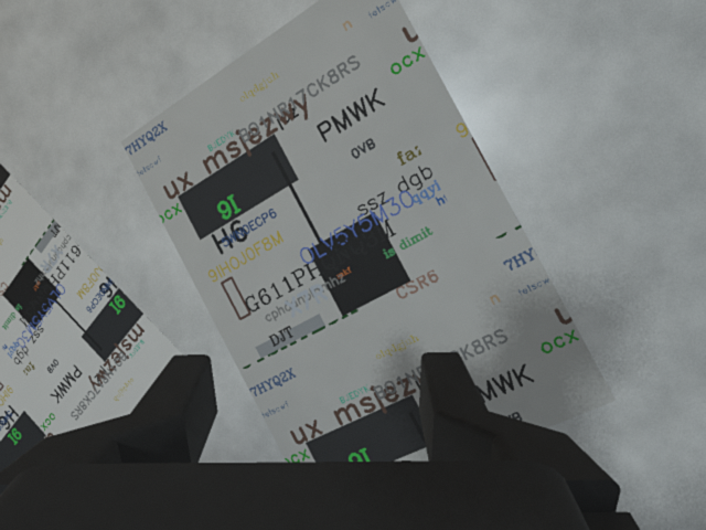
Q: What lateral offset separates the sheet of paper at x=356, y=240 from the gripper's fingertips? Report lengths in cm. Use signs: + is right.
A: 1.1
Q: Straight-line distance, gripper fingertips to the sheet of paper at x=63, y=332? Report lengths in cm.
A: 34.2
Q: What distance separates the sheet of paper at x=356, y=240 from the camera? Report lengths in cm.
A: 33.4
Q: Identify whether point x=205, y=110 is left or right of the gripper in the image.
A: left
